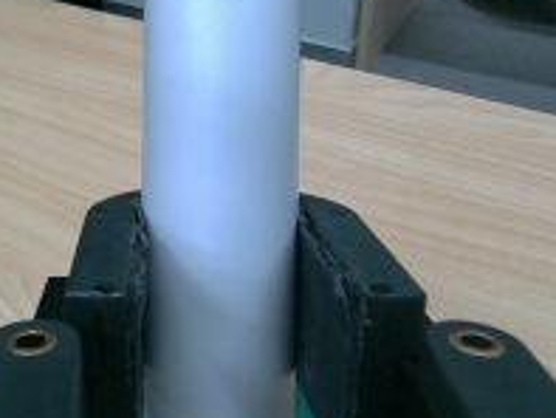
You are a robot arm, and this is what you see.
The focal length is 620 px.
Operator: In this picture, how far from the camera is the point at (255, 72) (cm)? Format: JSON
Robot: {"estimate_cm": 9.0}
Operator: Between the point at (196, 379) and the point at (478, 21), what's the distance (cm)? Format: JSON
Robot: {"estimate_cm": 168.5}
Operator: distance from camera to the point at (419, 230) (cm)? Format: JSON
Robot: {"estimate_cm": 30.2}
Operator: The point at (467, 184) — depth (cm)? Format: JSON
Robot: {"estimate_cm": 32.6}
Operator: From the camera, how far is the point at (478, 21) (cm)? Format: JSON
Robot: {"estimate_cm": 162.5}
